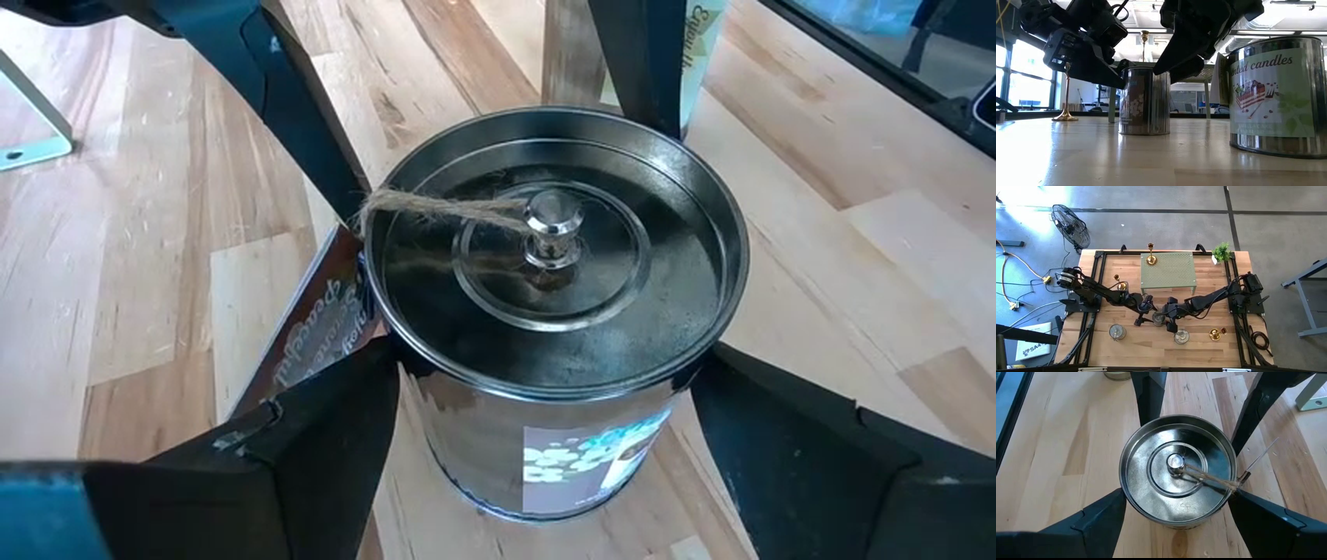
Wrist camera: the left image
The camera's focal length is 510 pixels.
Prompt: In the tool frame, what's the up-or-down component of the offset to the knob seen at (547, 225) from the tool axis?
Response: Up by 3.3 centimetres.

